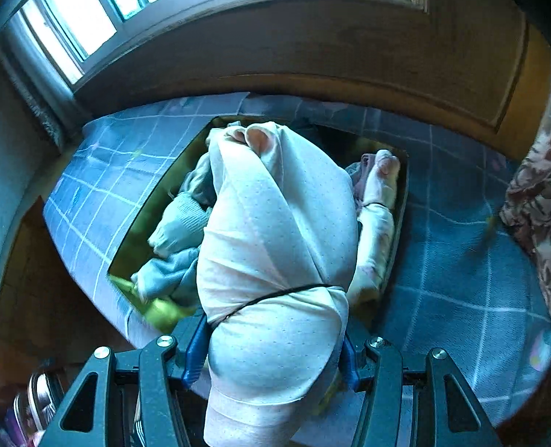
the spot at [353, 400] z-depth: 15 cm
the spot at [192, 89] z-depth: 43 cm
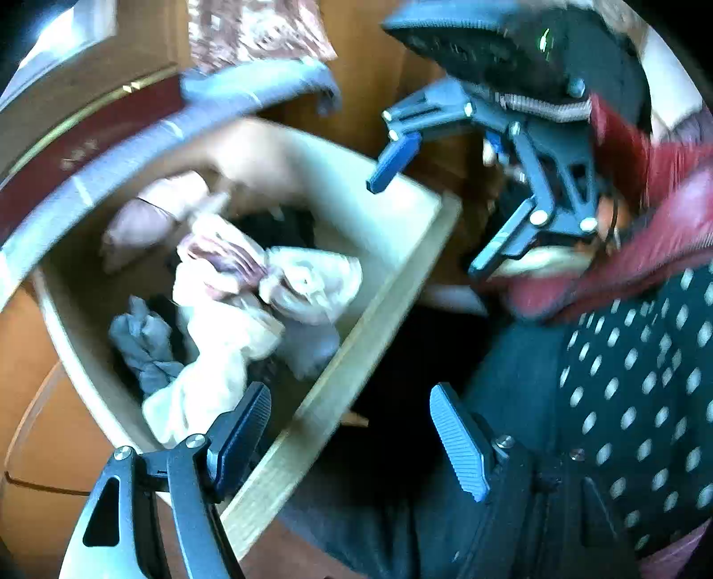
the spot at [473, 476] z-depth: 7 cm
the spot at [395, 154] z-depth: 16 cm
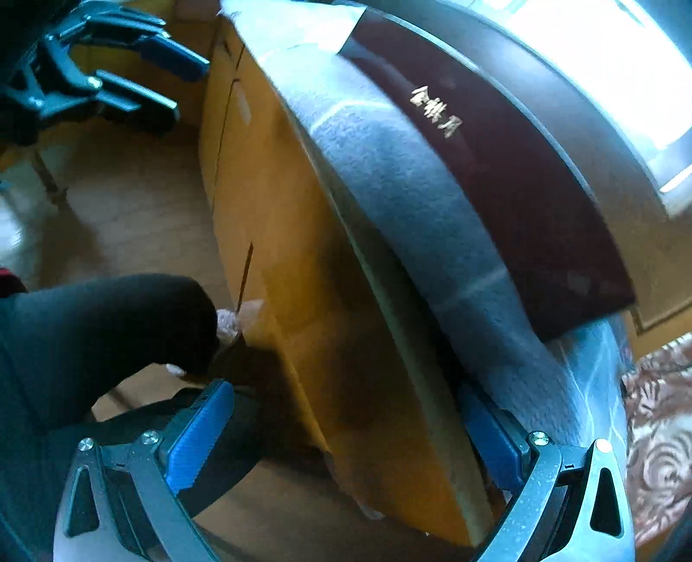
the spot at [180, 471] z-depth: 6 cm
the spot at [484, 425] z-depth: 8 cm
